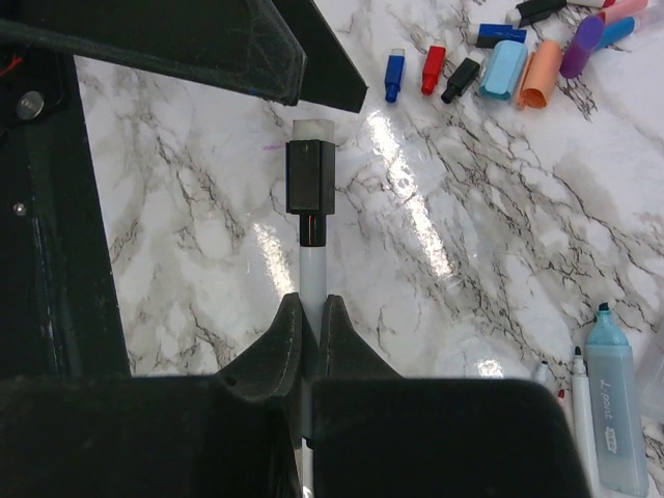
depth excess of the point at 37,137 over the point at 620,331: 6 in
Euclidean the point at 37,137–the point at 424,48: 14 in
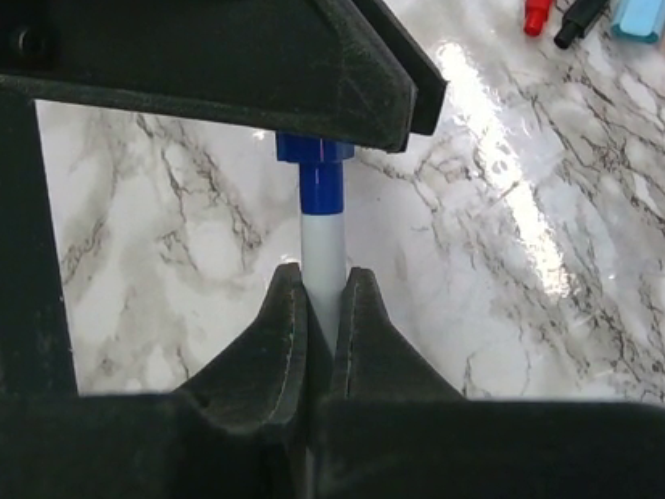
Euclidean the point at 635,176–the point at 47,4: 10 in
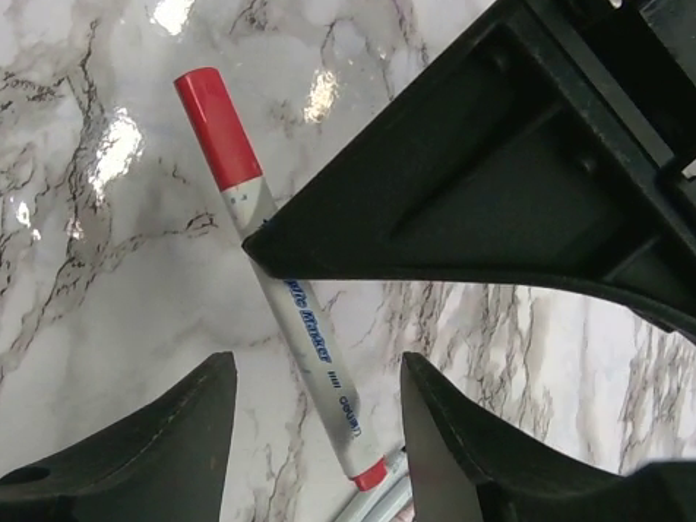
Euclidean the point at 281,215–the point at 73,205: 4 in
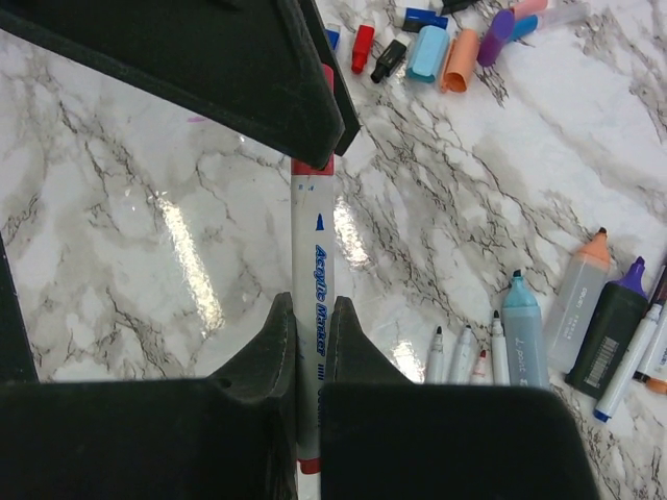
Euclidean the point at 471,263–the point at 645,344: 5 in
